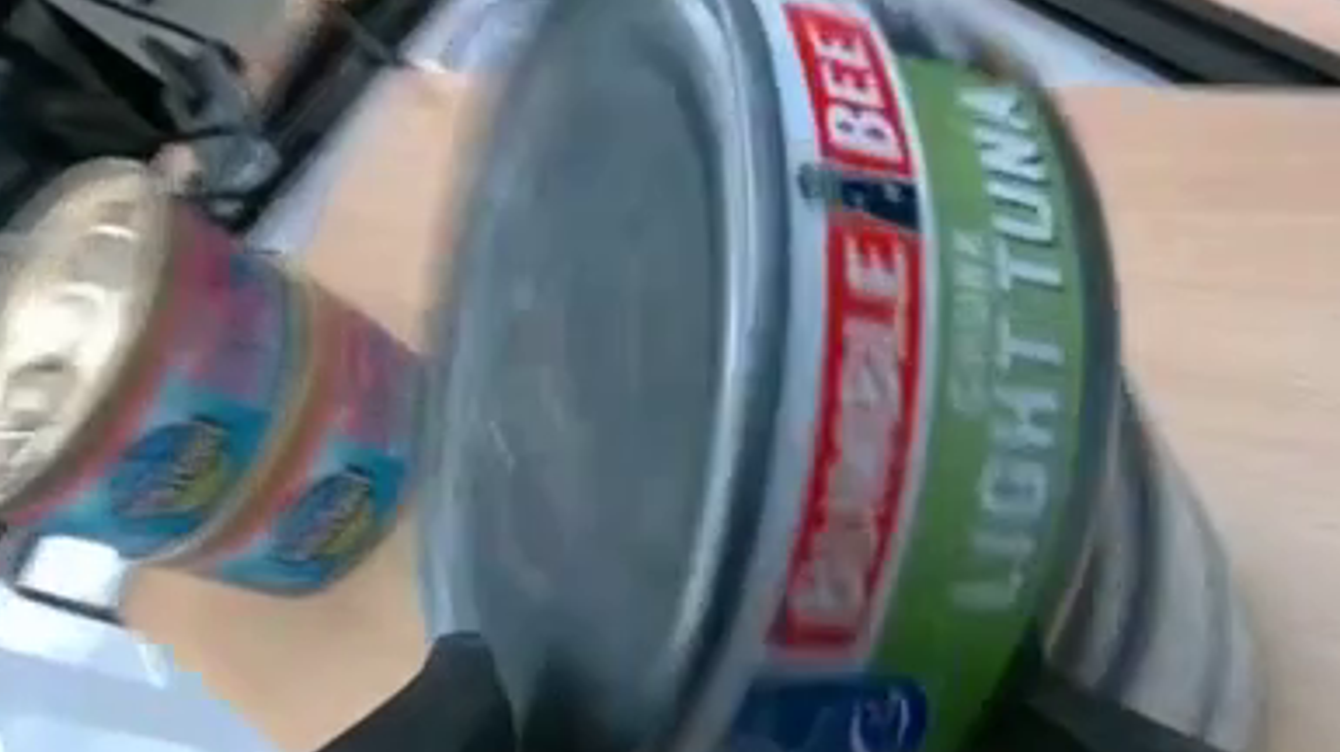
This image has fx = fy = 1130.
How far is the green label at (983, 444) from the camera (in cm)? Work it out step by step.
Real size ≈ 5.4 cm
Opposite edges: (972, 727), (999, 84)
Size in pixels = √((999 − 972)² + (727 − 84)²) = 644 px
Depth = focal length × real size ÷ size in pixels = 1130 × 5.4 ÷ 644 = 9.5 cm
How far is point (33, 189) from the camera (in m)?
0.61
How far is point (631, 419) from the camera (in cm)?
9.7
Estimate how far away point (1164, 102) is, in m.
0.20
